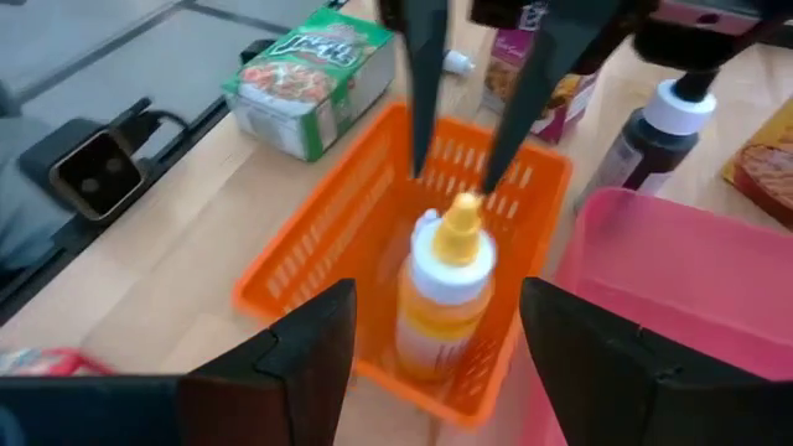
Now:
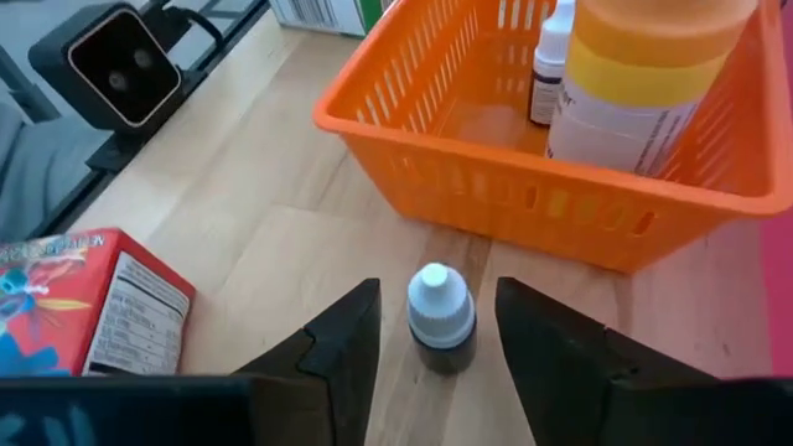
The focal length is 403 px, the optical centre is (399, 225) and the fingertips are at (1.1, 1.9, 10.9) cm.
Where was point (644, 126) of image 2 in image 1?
[433, 348]
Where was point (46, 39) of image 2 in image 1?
[35, 149]
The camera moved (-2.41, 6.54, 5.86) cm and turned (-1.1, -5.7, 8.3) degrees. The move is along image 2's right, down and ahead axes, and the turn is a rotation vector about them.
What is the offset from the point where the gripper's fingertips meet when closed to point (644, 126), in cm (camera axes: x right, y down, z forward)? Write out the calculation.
Match in image 1: (433, 348)
Lens distortion: small
Without the rotation = (433, 348) rotated by (1.1, 5.7, -8.3) degrees = (491, 332)
Parallax in y = 332 - 126 = 206 px
Pixels from centre = 332 - 225 = 107 px
Depth = (focal length * move down - pixels from centre * move ahead) / parallax = (403 * 6.54 - 107 * 5.86) / 206 = (2635.62 - 627.02) / 206 = 2008.6 / 206 = 9.8 cm
Right of the camera = (x - centre x) * depth / focal length = (644 - 399) * 9.8 / 403 = 6.0 cm
Down from the camera = (y - centre y) * depth / focal length = (126 - 225) * 9.8 / 403 = -2.4 cm
Offset = (right, down, depth) - fingertips = (6.0, -2.4, 9.8) - (1.1, 1.9, 10.9) = (4.9, -4.3, -1.1) cm
Would closing now pinch that exact spot? no
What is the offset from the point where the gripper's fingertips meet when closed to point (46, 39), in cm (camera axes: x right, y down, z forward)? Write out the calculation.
Match in image 1: (35, 149)
Lens distortion: small
Without the rotation = (35, 149) rotated by (1.1, 5.7, -8.3) degrees = (94, 194)
Parallax in y = 194 - 39 = 155 px
Pixels from centre = 194 - 225 = -31 px
Depth = (focal length * move down - pixels from centre * move ahead) / parallax = (403 * 6.54 - (-31) * 5.86) / 155 = (2635.62 - (-181.66)) / 155 = 2817.28 / 155 = 18.2 cm
Right of the camera: about -16.1 cm
Down from the camera: about -8.5 cm
Offset = (right, down, depth) - fingertips = (-16.1, -8.5, 18.2) - (1.1, 1.9, 10.9) = (-17.2, -10.4, 7.3) cm
Would closing now pinch that exact spot? no
